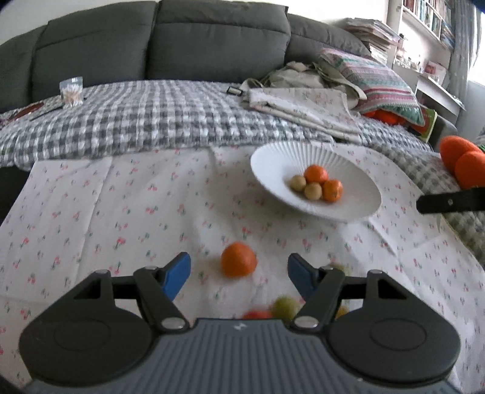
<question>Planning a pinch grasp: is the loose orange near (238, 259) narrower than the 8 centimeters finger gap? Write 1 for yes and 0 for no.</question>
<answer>1</answer>
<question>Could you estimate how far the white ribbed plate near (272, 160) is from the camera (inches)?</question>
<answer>Approximately 14.5 inches.</answer>
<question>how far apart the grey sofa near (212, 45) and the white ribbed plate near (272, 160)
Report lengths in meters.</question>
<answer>Approximately 0.692 meters.</answer>
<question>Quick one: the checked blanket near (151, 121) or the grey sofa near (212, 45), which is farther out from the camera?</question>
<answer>The grey sofa.</answer>
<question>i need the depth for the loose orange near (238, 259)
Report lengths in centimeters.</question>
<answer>Approximately 21.0 centimeters.</answer>
